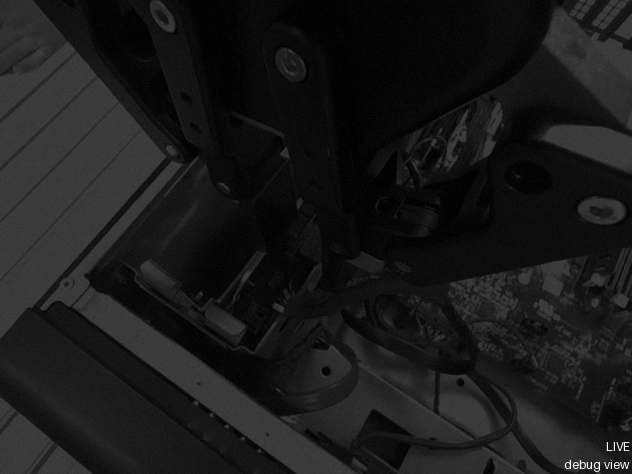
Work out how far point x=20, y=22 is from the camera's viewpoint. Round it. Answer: ~50 centimetres.
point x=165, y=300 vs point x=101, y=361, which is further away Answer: Point x=165, y=300.
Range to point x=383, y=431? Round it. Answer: ~19 centimetres.
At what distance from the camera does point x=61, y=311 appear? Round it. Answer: ~14 centimetres.
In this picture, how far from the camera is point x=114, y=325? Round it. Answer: ~14 centimetres.
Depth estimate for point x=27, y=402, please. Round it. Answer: ~13 centimetres.
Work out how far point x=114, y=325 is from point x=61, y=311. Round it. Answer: ~2 centimetres.
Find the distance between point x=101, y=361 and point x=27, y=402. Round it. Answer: ~3 centimetres.
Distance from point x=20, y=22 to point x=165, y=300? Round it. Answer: ~56 centimetres.
